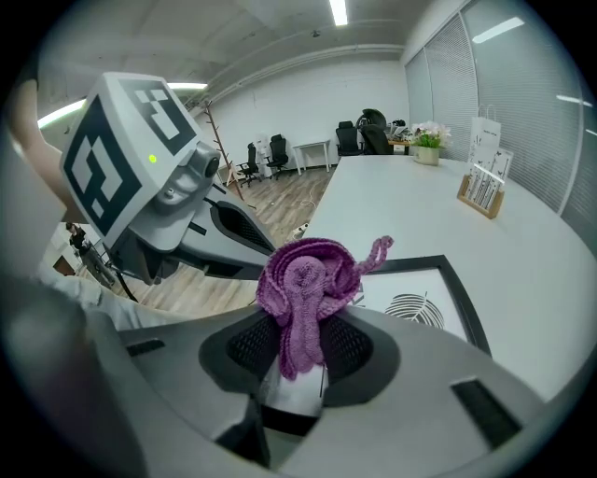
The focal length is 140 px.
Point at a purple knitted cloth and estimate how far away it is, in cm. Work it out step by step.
Pixel: (310, 277)
Edges: (267, 264), (339, 308)
Size in pixels = √((339 − 267)² + (308 − 264)²) = 84 px
Real size ≈ 5.8 cm
Depth = focal length × real size ÷ size in pixels = 140 × 5.8 ÷ 84 = 9.7 cm
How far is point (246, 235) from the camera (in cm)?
14.0
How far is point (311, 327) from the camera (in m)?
0.083
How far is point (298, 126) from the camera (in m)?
3.092
